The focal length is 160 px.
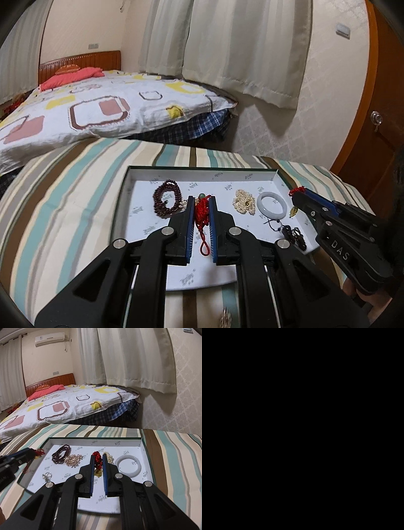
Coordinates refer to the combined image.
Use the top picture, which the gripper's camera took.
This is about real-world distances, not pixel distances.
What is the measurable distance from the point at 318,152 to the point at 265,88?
0.46 meters

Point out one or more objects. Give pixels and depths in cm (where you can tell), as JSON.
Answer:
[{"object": "red cord ornament", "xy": [201, 214]}, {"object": "white tray", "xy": [141, 176], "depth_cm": 28.1}]

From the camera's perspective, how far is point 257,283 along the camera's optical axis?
42 millimetres

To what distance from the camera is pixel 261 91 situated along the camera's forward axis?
760mm

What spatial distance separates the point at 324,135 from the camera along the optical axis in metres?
0.65

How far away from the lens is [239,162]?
0.40 meters

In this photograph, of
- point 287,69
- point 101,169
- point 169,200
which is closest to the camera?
point 169,200

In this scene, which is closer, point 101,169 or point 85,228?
point 85,228

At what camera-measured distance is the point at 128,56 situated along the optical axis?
1706mm

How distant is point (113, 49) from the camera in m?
1.67

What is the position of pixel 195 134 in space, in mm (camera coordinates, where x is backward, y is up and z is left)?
(-808, 147, 36)

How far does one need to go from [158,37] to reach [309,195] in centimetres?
151.1

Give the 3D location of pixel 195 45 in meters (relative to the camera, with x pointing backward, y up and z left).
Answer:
(-0.873, 0.835, 0.045)

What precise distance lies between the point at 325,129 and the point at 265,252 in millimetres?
878

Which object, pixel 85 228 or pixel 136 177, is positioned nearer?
pixel 85 228

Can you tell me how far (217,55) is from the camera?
0.78 m

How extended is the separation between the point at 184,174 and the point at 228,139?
2.824 feet

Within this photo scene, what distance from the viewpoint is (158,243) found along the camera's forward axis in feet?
0.21
